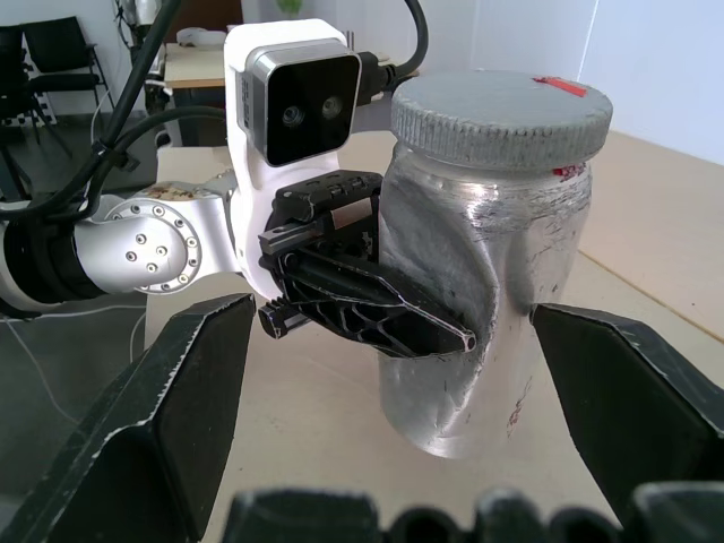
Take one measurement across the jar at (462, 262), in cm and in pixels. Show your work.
Physical size ≈ 12.4 cm
Edge pixels: (417, 446), (510, 73)
Apparent size = √((510 − 417)² + (446 − 73)²) = 384 px
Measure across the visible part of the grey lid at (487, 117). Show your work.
Physical size ≈ 4.7 cm
Edge pixels: (393, 107), (606, 131)
Apparent size = √((606 − 393)² + (131 − 107)²) = 214 px
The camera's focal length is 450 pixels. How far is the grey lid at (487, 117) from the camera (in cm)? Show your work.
Distance = focal length × physical size ÷ apparent size = 450 × 4.7 ÷ 214 = 9.9 cm
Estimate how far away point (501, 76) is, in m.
0.119
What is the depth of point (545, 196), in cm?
9.8
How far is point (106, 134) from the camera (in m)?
0.199
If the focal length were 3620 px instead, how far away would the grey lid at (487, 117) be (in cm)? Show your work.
Distance = focal length × physical size ÷ apparent size = 3620 × 4.7 ÷ 214 = 79.5 cm
